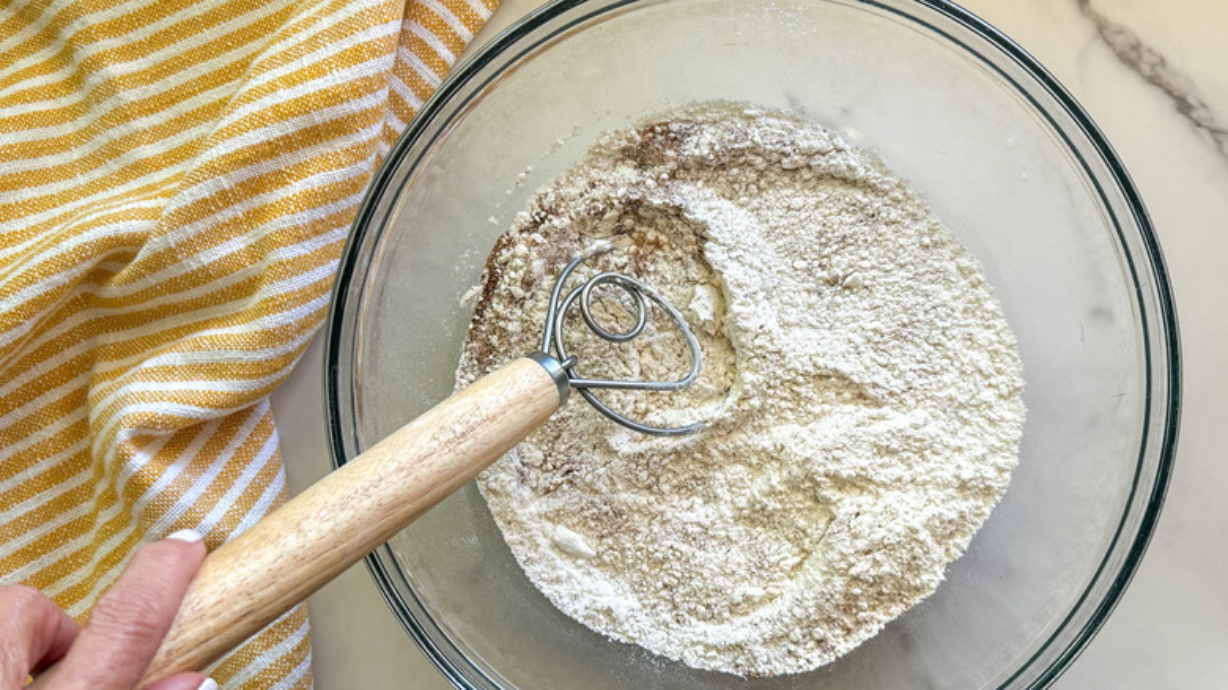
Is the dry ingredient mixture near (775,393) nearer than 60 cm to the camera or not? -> yes
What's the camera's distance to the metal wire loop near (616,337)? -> 42.1 cm
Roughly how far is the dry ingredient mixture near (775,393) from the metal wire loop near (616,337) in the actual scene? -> 5.8 cm
